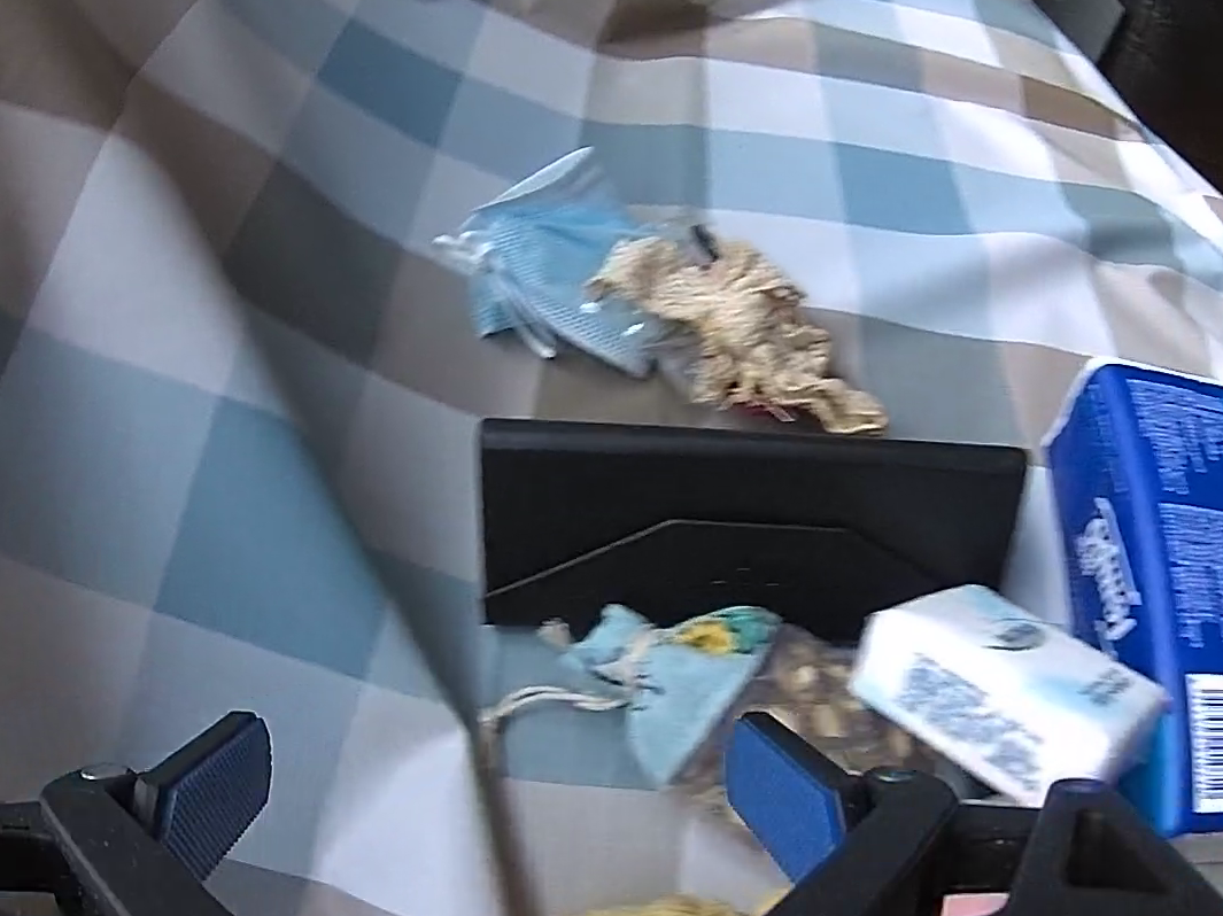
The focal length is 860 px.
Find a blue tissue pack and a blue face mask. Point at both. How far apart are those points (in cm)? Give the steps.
Blue tissue pack: at (1198, 563), depth ≈ 18.6 cm
Blue face mask: at (528, 253), depth ≈ 28.8 cm
Difference across the image ≈ 21.8 cm
Depth difference = 28.8 − 18.6 = 10.2 cm
Straight-line distance = √(difference across the image² + depth difference²) = √(21.8² + 10.2²) = 24.1 cm
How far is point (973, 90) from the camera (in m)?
0.375
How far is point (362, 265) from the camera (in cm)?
30.0
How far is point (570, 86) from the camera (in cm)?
39.0
